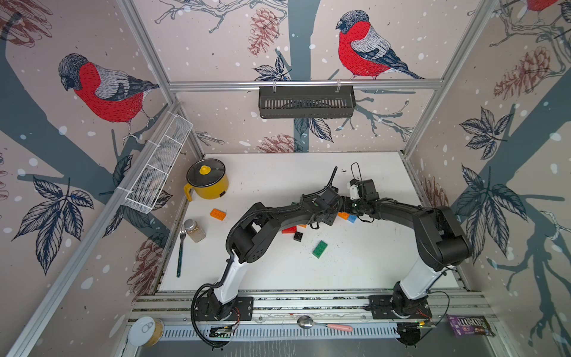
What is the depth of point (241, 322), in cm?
72.4
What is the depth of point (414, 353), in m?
0.675
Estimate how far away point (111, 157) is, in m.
0.699
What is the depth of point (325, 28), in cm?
81.3
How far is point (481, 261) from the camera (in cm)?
76.8
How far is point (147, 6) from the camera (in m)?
0.744
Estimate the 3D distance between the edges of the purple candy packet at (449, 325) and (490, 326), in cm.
12.8
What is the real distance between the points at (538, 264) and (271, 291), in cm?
79.6
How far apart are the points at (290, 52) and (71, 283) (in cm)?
96.9
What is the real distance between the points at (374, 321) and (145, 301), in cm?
80.9
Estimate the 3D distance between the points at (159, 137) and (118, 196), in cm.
27.6
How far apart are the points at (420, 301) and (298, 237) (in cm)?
45.3
